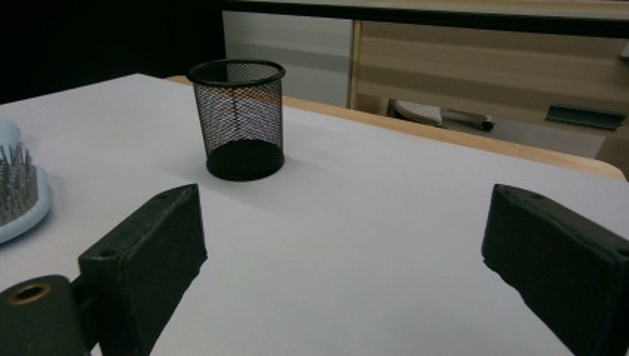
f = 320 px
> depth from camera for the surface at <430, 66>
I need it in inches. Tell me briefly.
The depth is 52.6 inches.
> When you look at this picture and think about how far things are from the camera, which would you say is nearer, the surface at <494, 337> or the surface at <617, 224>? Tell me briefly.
The surface at <494, 337> is closer to the camera.
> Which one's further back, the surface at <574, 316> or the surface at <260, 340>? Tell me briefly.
That would be the surface at <260, 340>.
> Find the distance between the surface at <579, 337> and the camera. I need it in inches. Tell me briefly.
The surface at <579, 337> sits about 2.6 inches away.
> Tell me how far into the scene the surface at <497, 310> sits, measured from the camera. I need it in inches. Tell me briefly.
Depth: 7.6 inches.
